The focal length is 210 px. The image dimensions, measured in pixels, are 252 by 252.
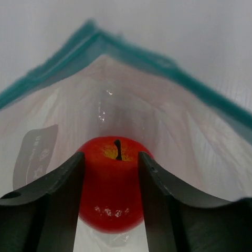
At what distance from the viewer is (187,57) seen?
189 mm

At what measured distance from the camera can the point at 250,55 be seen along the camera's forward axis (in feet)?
0.598

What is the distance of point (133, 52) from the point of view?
0.195 m

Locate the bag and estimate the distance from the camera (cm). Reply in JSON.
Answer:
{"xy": [174, 115], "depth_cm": 19.8}

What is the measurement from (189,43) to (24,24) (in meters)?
0.165

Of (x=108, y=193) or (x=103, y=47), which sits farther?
(x=103, y=47)

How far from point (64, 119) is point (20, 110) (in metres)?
0.052

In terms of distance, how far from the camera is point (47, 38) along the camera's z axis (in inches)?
8.02

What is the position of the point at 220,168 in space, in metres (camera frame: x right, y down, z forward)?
(0.090, 0.041, 0.200)

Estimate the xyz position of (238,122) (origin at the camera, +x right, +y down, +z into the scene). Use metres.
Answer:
(0.102, -0.003, 0.191)

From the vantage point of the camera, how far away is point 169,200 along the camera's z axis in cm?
7.1

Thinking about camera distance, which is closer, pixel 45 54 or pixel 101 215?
pixel 101 215

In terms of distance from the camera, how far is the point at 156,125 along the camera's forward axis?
20.2 cm

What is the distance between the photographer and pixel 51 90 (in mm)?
211

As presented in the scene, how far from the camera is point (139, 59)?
7.67 inches

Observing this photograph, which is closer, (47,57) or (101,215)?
(101,215)

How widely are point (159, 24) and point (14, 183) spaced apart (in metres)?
0.233

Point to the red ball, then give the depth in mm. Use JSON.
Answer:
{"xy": [112, 189], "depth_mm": 137}

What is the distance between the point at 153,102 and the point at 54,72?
10.5 centimetres
